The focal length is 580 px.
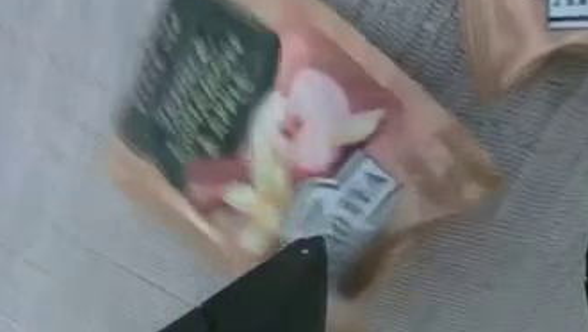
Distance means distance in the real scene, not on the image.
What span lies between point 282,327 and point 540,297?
0.222 feet

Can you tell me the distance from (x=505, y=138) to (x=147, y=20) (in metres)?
0.080

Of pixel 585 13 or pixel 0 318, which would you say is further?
pixel 0 318

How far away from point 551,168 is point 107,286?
0.113m

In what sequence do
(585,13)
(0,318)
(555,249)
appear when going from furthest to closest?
(0,318) → (555,249) → (585,13)

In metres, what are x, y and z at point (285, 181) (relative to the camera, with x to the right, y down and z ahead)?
(-0.001, 0.003, 0.127)

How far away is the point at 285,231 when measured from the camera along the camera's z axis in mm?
131

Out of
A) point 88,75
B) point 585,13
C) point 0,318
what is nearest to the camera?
point 585,13

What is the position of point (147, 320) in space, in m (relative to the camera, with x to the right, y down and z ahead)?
(-0.036, 0.039, 0.158)

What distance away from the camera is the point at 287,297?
0.270 feet

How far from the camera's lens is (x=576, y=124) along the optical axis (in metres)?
0.105

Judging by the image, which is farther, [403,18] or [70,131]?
[70,131]

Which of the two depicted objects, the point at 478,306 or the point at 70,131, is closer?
the point at 478,306

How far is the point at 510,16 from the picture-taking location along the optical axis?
100mm

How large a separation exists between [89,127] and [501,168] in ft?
0.311

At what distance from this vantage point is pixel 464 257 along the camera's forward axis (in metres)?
0.122

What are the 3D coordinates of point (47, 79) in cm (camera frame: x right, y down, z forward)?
(-5.6, -2.0, 14.4)

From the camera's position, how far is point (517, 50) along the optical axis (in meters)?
0.100

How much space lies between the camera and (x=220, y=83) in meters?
0.128

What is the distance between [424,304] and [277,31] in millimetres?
68

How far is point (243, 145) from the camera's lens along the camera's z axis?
12.9 centimetres

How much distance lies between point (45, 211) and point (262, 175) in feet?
0.202

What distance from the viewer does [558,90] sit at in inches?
4.12
